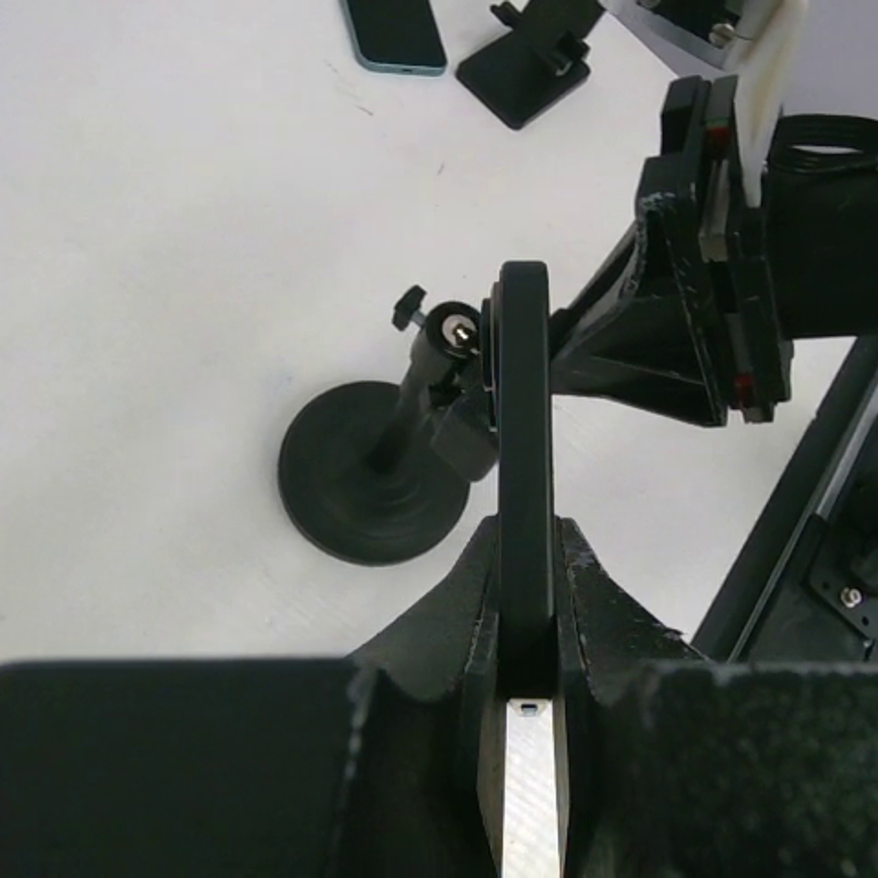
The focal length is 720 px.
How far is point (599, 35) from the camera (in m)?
0.645
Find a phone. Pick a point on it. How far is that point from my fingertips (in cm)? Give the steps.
Where the fingertips would meet: pixel (532, 533), depth ~ 14.9 cm
Phone: pixel (396, 32), depth ~ 54.3 cm
Ahead = object depth - fingertip depth = 54.3 - 14.9 = 39.4 cm
Right of the fingertips ~ -10.9 cm
Down from the fingertips ~ -33.7 cm
Total distance = sqrt(ahead**2 + right**2 + down**2) = sqrt(39.4**2 + (-10.9)**2 + (-33.7)**2) = 53.0 cm
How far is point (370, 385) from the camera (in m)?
0.433
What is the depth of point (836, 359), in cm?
61.7
